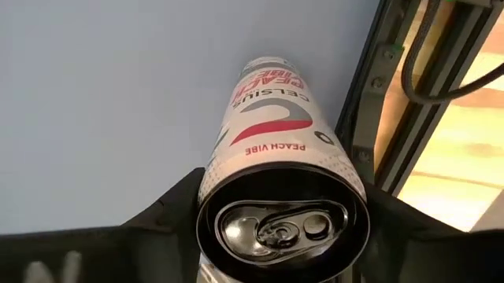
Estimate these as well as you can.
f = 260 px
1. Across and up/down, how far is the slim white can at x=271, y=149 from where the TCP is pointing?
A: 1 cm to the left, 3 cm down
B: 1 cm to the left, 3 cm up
B: 1 cm to the left, 3 cm up
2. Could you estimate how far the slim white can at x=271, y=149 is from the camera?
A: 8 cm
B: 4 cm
A: 8 cm
